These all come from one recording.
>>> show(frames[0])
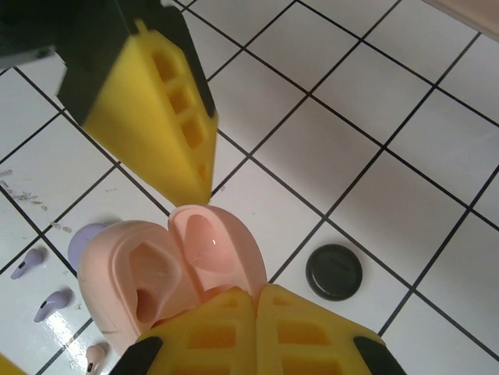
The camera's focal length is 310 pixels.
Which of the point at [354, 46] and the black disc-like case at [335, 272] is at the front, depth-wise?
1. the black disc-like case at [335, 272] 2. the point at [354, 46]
1.

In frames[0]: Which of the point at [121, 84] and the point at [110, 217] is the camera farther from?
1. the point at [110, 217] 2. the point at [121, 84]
1.

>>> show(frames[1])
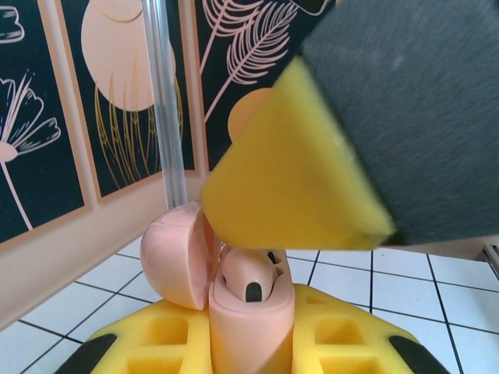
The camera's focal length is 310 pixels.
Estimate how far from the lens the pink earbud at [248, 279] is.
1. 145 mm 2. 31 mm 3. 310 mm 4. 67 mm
4.

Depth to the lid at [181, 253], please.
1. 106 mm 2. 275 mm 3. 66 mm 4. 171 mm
3.

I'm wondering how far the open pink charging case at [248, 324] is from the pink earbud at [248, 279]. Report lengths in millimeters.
9 mm

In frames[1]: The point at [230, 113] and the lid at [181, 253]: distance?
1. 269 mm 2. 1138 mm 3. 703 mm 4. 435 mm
3.

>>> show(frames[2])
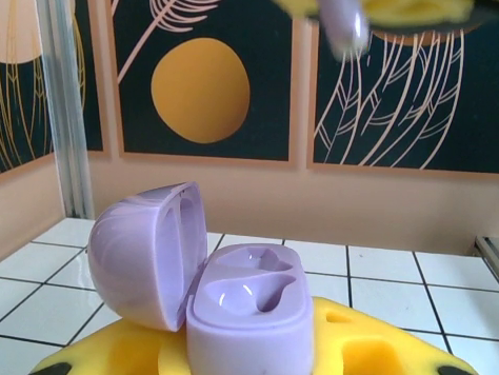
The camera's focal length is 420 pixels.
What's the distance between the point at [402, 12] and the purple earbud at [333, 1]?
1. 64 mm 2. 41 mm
2.

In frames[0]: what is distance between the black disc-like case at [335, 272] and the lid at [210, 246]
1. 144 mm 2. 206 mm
2.

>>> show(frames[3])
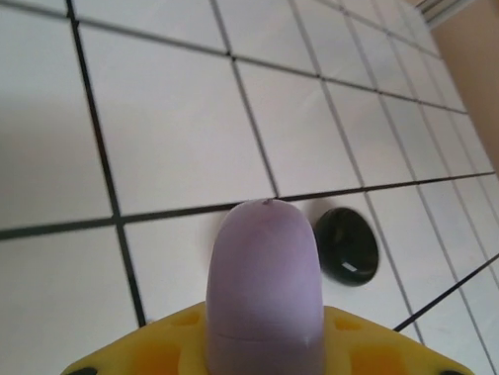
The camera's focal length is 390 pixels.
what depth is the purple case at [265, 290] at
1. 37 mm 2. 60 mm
2.

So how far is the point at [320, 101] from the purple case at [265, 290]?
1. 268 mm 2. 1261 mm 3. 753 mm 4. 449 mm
1.

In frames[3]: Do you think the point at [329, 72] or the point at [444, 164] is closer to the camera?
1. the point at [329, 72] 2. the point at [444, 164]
1.

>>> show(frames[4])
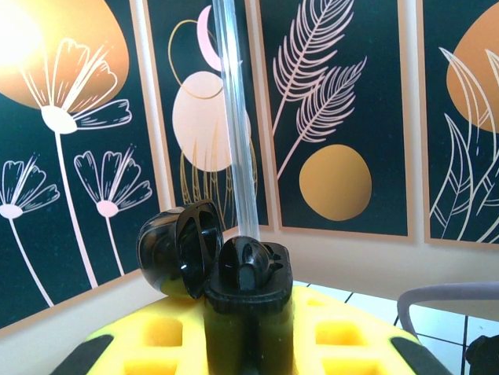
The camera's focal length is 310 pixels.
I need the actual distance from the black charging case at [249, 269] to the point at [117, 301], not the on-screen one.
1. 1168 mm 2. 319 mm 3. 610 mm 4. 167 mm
3.

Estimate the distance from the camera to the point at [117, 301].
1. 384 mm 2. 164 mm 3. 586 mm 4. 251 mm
3.

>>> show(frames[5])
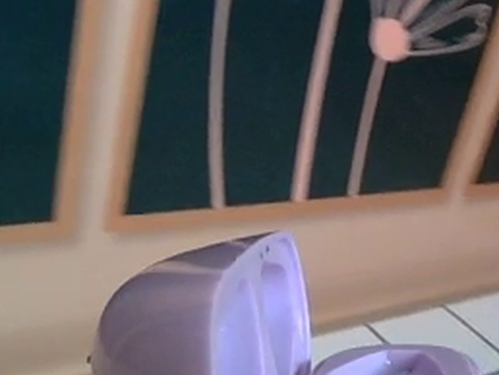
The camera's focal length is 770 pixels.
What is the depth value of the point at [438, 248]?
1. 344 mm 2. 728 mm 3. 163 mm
2.

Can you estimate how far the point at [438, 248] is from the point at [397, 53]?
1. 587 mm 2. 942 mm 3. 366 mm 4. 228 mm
4.

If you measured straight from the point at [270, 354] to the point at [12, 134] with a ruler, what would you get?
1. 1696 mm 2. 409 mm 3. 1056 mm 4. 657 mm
2.

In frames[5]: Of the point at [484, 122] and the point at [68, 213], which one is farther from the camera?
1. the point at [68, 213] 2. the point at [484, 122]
2.

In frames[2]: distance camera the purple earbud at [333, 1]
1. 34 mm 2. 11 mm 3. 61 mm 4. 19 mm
3.

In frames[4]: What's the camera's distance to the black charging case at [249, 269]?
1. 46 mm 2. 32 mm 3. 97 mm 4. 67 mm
4.

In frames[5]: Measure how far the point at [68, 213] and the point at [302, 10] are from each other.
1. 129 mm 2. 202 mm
2.

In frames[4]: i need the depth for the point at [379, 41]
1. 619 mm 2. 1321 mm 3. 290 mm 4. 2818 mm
1.

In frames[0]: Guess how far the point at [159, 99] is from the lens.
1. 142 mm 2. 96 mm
2.

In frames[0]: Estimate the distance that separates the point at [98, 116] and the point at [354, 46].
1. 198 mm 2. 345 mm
2.

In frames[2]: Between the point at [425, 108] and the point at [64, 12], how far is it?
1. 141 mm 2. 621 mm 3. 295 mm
2.

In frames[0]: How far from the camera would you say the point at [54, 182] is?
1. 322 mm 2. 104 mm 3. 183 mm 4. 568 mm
1.

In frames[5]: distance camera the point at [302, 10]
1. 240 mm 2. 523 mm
2.

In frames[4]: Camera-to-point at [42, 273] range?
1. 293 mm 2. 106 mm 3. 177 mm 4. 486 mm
4.

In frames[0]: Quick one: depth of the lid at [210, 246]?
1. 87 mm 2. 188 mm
1.

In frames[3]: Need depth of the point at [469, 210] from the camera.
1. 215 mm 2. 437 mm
2.

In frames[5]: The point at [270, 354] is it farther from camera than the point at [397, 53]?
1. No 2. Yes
1.

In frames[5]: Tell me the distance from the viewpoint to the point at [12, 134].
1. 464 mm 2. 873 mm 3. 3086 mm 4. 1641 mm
1.

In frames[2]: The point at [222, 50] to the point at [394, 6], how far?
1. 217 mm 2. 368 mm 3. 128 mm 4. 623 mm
4.

